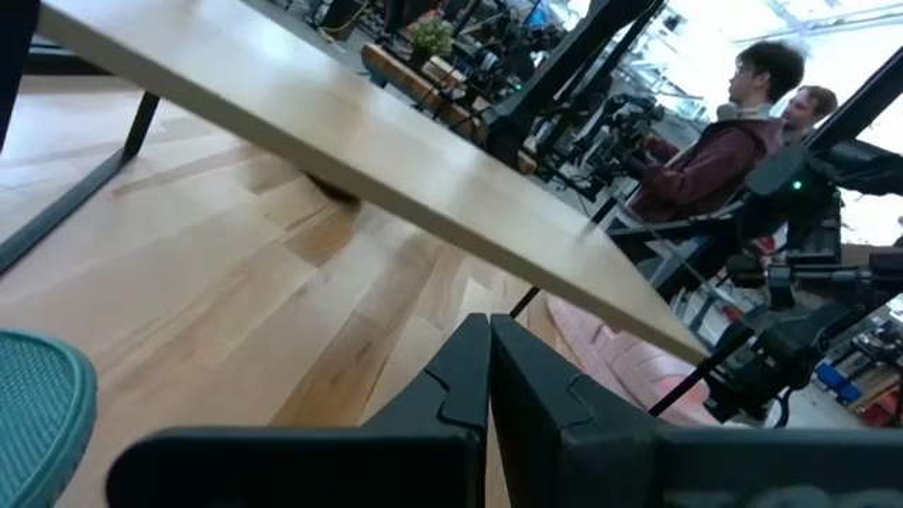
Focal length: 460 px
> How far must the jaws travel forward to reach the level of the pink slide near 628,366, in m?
About 0.332 m along the axis.
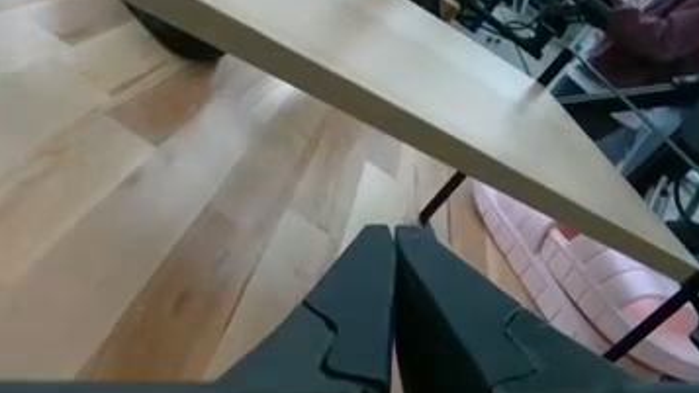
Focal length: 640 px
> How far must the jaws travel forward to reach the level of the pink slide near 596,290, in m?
About 0.324 m along the axis.
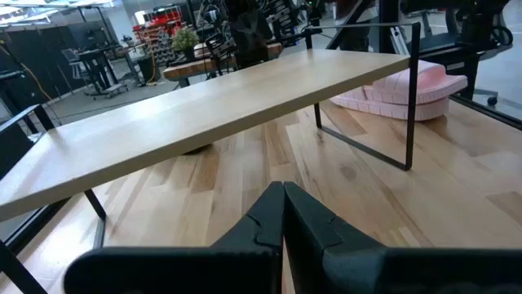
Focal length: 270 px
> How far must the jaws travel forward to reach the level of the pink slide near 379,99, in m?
About 0.392 m along the axis.
